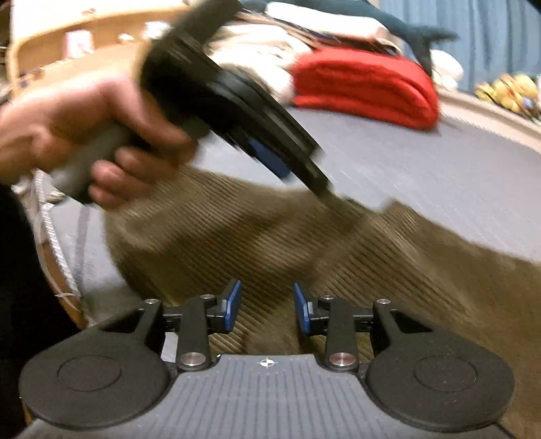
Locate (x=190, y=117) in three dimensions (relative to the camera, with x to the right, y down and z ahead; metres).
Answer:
(-0.053, -0.074, 0.151)

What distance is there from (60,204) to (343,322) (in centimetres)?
61.1

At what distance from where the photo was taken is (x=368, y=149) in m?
0.583

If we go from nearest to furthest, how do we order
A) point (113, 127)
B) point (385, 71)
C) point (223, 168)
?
point (113, 127) < point (223, 168) < point (385, 71)

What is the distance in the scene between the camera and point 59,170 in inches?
5.27

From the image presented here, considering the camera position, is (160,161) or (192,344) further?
(160,161)

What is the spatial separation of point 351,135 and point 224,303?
694mm

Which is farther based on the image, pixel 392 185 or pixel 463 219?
pixel 392 185

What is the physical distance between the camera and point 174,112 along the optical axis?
0.475 ft

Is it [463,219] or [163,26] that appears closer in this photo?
[463,219]

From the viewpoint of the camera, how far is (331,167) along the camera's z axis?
0.502 m

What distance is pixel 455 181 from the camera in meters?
0.452

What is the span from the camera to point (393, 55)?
70.7 cm

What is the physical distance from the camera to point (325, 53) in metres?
0.777

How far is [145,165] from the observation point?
0.154m

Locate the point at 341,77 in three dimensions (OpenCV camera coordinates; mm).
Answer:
(254, -537, 756)

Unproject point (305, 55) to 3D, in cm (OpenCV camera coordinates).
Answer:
(14.3, -70.3, 84.0)

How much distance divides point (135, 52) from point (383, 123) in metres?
1.132

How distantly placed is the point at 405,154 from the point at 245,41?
88.2 centimetres

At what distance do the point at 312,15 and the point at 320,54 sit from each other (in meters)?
0.234

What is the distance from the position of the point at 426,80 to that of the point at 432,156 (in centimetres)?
39.5

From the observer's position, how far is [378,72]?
2.168 ft

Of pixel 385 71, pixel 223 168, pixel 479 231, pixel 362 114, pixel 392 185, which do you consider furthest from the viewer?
pixel 362 114
